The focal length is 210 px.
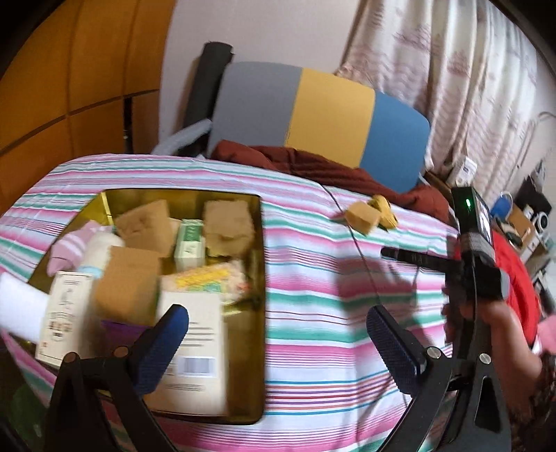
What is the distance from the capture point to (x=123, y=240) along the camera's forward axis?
0.678 ft

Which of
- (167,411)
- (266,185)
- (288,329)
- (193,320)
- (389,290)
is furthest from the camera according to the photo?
(266,185)

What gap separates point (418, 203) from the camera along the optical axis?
1.699 ft

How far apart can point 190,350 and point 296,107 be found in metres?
1.016

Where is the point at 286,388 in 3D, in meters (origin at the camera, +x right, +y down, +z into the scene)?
(0.009, 0.127, 0.156)

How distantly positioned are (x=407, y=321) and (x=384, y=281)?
2.83 inches

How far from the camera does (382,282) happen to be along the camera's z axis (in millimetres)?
282

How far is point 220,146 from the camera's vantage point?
20.63 inches

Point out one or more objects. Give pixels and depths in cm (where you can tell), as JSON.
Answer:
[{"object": "gold tin", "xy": [257, 278]}, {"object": "tan sponge block", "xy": [361, 216], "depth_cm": 35.6}, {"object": "dark red garment", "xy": [330, 170], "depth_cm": 59.8}]

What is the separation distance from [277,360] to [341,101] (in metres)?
1.050

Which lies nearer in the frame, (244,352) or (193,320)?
(193,320)

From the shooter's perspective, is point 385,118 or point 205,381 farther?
point 385,118

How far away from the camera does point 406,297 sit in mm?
269

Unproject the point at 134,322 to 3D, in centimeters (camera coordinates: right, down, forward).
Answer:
(-12.0, 6.7, 14.2)

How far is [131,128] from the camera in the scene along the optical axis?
84.2 centimetres

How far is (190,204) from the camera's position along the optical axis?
0.298 metres

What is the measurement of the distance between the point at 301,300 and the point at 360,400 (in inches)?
5.20

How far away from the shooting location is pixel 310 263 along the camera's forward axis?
0.283 meters
